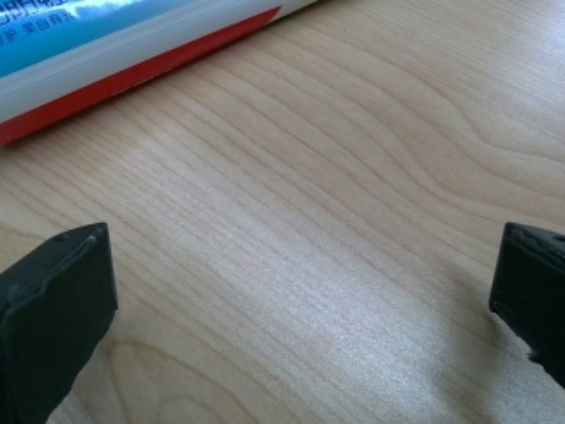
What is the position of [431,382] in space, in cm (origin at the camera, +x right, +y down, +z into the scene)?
(3.6, 4.1, 9.3)

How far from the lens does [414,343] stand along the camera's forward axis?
97mm

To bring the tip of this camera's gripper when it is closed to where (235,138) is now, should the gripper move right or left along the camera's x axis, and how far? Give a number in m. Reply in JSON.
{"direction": "left", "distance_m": 0.020}

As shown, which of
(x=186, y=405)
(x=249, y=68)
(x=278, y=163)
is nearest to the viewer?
(x=186, y=405)

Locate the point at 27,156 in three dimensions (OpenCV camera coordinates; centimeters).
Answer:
(-8.4, -1.8, 12.2)

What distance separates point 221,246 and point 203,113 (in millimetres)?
50

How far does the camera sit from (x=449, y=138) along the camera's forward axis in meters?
0.128

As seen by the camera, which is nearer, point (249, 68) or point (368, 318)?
point (368, 318)

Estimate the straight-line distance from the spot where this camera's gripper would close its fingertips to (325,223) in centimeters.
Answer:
1.0

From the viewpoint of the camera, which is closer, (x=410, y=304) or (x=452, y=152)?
(x=410, y=304)

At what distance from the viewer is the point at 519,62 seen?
146 millimetres

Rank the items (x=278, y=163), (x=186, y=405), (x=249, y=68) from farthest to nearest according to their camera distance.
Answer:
(x=249, y=68) → (x=278, y=163) → (x=186, y=405)

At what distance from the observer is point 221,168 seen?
121 millimetres

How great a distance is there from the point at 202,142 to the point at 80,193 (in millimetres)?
41

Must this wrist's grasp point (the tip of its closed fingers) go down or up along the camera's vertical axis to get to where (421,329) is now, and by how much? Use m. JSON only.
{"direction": "down", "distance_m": 0.021}

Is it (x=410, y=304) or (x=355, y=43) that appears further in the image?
(x=355, y=43)

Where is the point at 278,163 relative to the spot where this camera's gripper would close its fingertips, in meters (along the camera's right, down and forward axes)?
(-0.006, -0.024, 0.010)

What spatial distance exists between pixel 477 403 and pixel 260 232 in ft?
0.223

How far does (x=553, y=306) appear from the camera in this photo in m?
0.071

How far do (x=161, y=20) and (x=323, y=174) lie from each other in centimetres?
7.1

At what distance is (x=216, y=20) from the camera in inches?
5.09

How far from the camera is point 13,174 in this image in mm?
119

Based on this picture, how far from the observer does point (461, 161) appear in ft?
0.406

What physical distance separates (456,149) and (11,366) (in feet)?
0.417

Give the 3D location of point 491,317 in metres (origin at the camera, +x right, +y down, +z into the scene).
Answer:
(0.054, 0.027, 0.101)

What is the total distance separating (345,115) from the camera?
13.2cm

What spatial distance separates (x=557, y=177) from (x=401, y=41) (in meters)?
0.074
